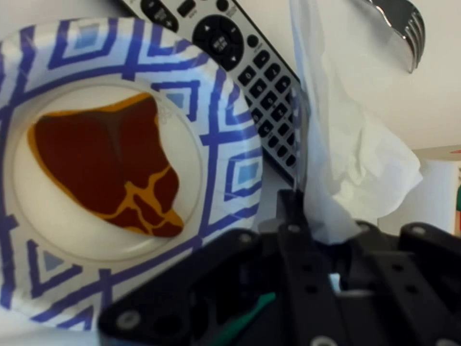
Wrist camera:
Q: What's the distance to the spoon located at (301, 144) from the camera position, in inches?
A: 6 in.
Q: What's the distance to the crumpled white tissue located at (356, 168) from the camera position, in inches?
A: 6 in.
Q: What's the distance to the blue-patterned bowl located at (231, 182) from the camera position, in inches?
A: 8 in.
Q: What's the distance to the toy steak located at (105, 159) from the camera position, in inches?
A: 8 in.
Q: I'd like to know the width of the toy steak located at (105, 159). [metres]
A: 0.06 m.
